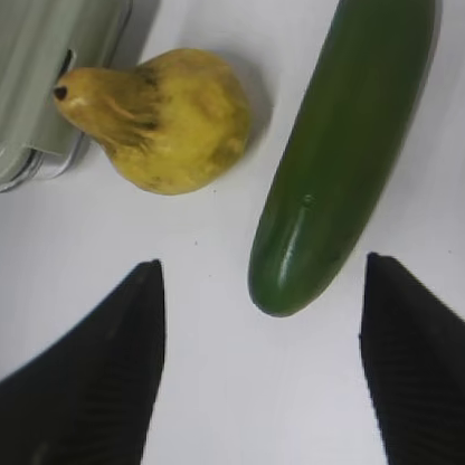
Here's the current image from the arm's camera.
Operator: If I nudge the pear away from the cucumber, which way does it travel in the photo, right or left?
Robot: left
Operator: For someone standing opposite the camera and facing it, is the pear to their left or right of the cucumber?
Robot: right
